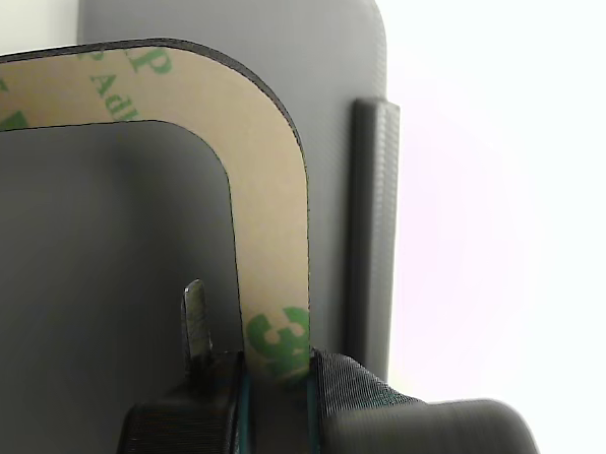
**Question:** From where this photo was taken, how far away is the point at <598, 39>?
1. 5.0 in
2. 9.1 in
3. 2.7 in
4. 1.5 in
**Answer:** 2

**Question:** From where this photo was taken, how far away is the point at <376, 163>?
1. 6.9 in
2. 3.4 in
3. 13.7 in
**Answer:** 1

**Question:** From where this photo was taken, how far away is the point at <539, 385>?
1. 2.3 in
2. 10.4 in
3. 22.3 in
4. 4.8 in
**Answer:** 2

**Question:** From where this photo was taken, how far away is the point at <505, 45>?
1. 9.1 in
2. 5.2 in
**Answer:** 1

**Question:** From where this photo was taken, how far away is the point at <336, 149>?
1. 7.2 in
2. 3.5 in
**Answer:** 1

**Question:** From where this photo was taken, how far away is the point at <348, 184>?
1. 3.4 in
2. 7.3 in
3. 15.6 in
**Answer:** 2

